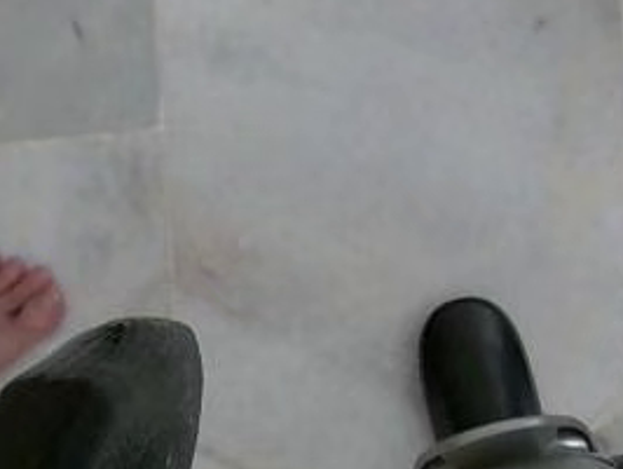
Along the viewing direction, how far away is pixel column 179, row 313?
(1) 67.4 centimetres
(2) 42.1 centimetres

(1)

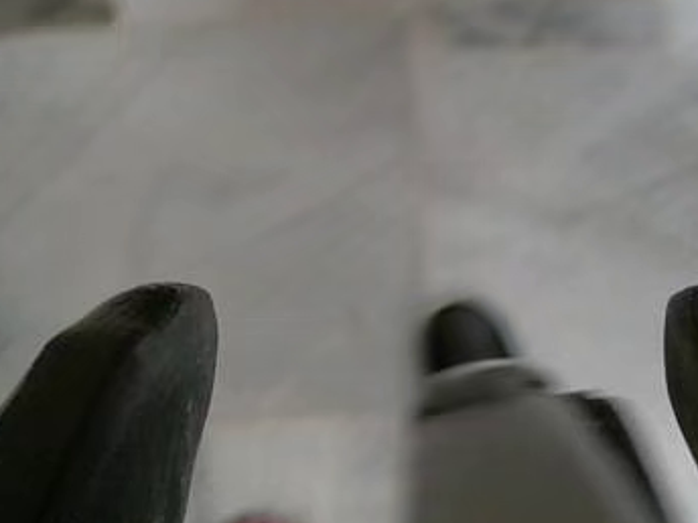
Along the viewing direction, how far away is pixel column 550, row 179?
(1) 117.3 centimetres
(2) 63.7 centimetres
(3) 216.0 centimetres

(2)

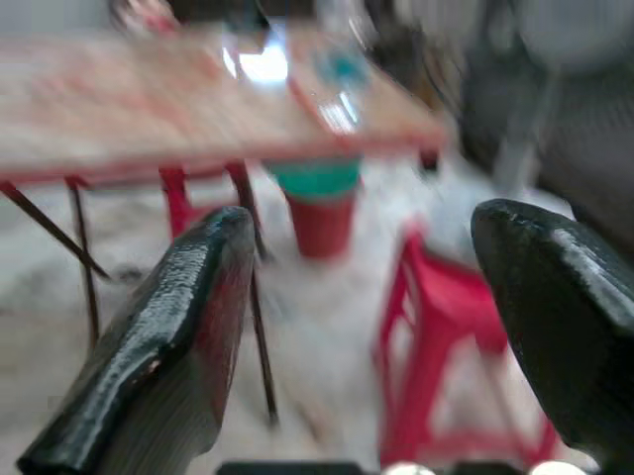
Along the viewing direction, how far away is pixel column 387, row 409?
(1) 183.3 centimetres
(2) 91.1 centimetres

(2)

